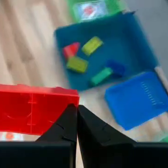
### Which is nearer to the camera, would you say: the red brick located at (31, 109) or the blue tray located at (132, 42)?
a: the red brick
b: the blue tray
a

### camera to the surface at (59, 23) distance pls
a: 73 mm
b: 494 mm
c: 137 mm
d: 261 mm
b

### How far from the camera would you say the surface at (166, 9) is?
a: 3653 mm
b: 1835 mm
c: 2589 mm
b

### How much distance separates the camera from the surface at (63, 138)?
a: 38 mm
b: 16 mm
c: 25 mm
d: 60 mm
d

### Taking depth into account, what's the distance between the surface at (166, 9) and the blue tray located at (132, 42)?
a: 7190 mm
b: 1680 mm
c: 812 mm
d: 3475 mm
b

